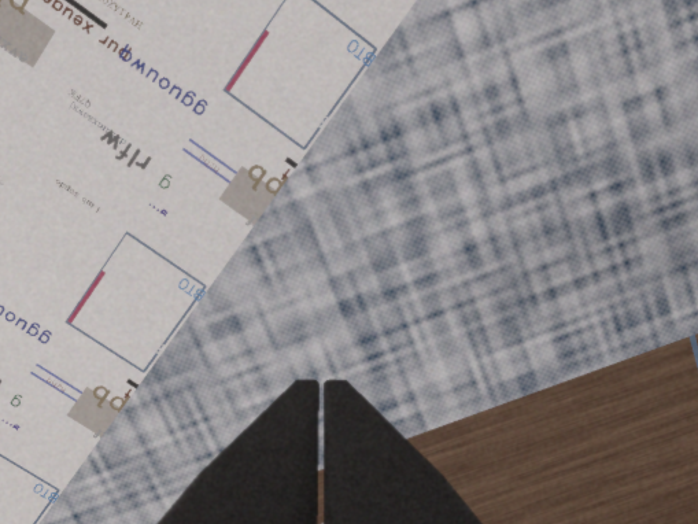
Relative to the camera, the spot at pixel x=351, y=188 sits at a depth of 0.175m.
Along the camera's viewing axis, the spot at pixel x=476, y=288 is 0.185m out.
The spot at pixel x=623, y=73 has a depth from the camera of 0.171m.
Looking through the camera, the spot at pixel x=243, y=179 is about 0.172m away.
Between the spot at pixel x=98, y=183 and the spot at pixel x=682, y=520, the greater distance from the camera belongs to the spot at pixel x=682, y=520.
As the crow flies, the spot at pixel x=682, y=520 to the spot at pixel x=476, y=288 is 0.116m.
